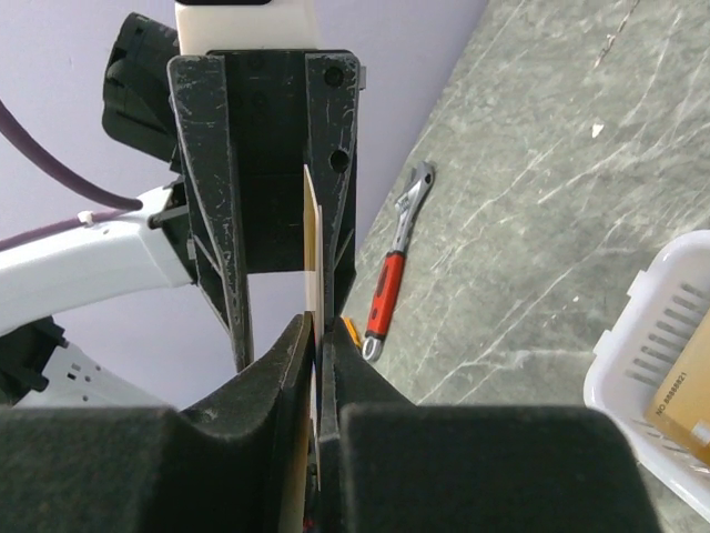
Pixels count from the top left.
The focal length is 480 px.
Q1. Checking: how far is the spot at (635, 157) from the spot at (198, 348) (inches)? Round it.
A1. Estimated: 27 in.

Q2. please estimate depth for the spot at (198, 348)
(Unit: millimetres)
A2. Close to 796 mm.

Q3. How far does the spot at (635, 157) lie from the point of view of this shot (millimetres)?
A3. 332 mm.

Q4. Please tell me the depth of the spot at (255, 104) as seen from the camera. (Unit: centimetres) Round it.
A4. I'd say 20 cm.

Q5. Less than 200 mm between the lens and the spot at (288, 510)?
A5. yes

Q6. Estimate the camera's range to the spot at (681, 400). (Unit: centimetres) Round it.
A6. It's about 24 cm away.

